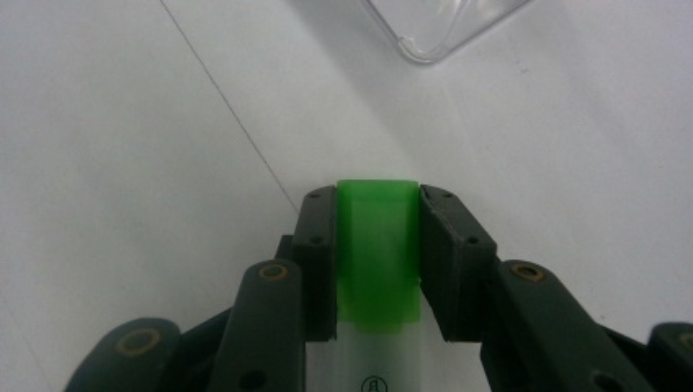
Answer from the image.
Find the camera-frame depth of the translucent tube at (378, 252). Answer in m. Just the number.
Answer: 0.080
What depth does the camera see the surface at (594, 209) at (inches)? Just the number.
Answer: 4.4
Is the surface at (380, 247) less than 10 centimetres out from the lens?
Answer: Yes.
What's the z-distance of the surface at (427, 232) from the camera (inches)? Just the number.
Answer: 3.1
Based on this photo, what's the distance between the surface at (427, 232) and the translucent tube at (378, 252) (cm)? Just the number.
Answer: 1.2
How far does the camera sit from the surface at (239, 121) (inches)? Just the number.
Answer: 4.6
